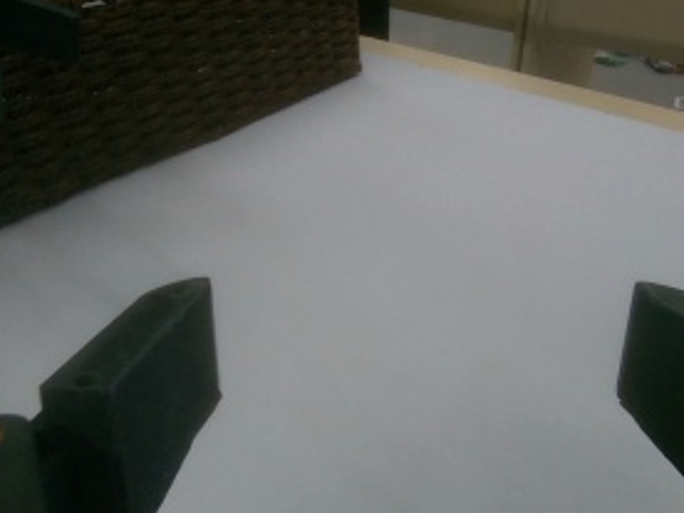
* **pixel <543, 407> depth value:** 0.218 m
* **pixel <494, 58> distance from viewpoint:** 2.315 m
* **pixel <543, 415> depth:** 0.216 m
